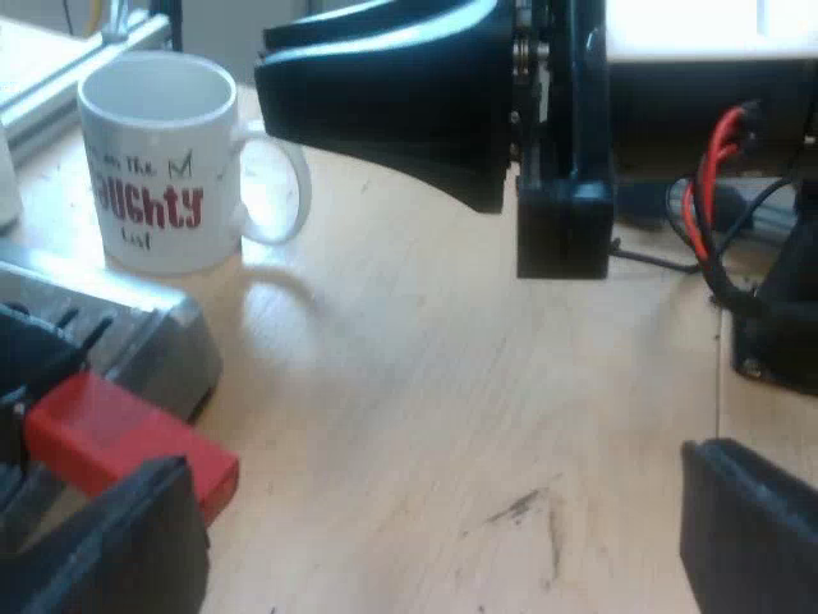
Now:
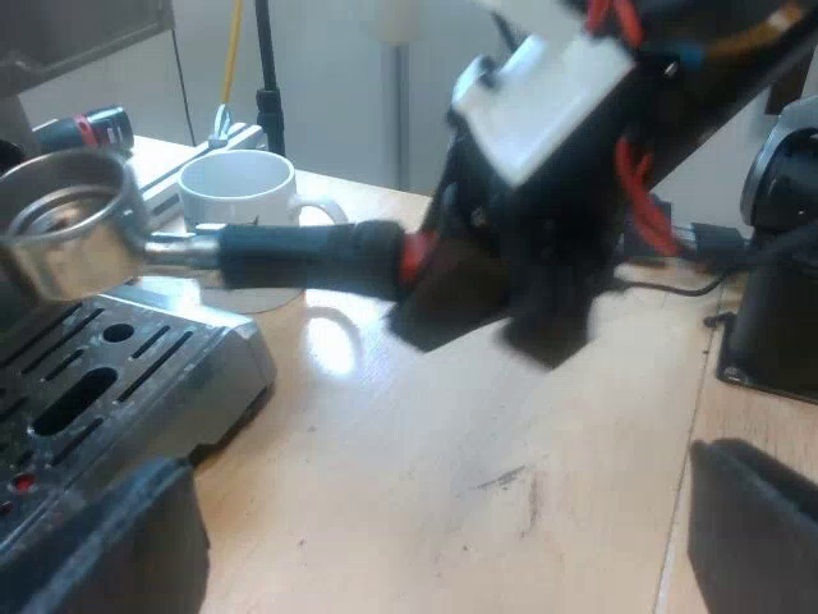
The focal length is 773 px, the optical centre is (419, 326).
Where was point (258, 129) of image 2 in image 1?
[165, 21]
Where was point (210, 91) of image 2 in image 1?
out of view
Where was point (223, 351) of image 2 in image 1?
[156, 347]
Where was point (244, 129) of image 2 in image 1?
[148, 21]
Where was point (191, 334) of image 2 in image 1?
[110, 322]
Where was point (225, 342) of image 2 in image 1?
[159, 334]
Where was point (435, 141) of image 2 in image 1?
hidden
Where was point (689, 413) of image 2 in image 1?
[711, 417]
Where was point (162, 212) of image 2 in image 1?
[46, 129]
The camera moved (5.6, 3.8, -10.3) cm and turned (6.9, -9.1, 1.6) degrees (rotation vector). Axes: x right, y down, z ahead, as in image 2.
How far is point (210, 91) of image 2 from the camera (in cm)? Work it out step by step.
Match in image 1: out of view, so can't triangulate
Depth by eye ≈ 155.8 cm
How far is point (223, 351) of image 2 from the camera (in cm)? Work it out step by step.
Match in image 1: (156, 347)
Lens distortion: small
Corrected for the turn = (156, 347) rotated by (-6.9, 9.1, -1.6) degrees = (287, 444)
Shift in y = 444 - 351 = 93 px
Pixels from centre = 444 - 326 = 118 px
Depth = (focal length * move down - pixels from centre * move ahead) / shift = (773 * 3.8 - 118 * (-10.3)) / 93 = (2937.4 - (-1215.4)) / 93 = 4152.8 / 93 = 44.7 cm
